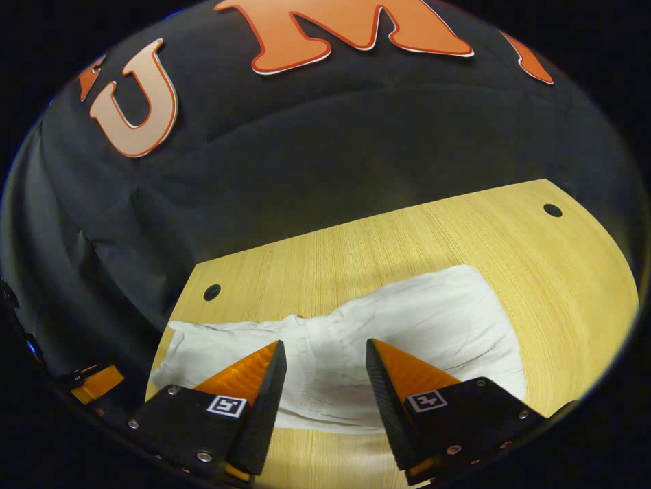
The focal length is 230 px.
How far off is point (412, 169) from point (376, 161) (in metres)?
0.076

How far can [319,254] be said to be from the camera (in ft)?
1.521

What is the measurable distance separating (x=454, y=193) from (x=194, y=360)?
68.0 centimetres

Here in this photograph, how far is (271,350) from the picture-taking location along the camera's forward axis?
0.129m

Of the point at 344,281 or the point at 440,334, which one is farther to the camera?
the point at 344,281

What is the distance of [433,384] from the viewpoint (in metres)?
0.074

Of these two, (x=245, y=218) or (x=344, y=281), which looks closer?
(x=344, y=281)

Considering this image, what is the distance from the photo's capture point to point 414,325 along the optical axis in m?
0.246

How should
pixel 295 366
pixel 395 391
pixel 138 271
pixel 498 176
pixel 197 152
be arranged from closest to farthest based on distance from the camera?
1. pixel 395 391
2. pixel 295 366
3. pixel 197 152
4. pixel 498 176
5. pixel 138 271

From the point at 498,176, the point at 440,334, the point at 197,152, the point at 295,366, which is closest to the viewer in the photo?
the point at 440,334

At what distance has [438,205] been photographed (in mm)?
448

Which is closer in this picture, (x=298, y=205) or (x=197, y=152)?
(x=197, y=152)

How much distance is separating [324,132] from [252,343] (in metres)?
0.409

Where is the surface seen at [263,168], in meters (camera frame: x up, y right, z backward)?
(0.158, -0.113, -0.368)

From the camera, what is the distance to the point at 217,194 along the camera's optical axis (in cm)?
40.8

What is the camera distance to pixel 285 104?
10.53 inches

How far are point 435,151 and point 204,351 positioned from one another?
24.13 inches

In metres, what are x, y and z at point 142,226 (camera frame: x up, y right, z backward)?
(0.059, -0.487, -0.430)

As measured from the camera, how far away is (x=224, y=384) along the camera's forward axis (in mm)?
82

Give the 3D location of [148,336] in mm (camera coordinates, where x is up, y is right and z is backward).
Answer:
(-362, -620, -511)

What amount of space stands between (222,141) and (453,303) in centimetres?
46.2

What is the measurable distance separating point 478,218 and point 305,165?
36.6cm

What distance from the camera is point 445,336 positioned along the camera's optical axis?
0.212 meters
